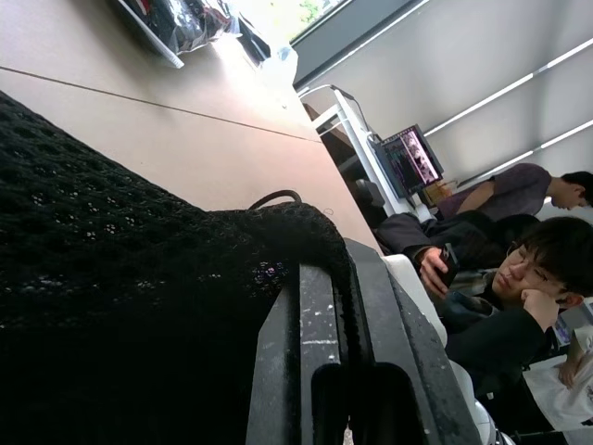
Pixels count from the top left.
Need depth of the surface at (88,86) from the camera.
Roughly 0.241 m.
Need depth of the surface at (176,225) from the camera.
Roughly 0.095 m.
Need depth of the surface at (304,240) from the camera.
Roughly 0.082 m.
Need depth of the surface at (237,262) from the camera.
Roughly 0.090 m.
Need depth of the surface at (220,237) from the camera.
Roughly 0.092 m.
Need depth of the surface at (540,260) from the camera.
Roughly 0.853 m.
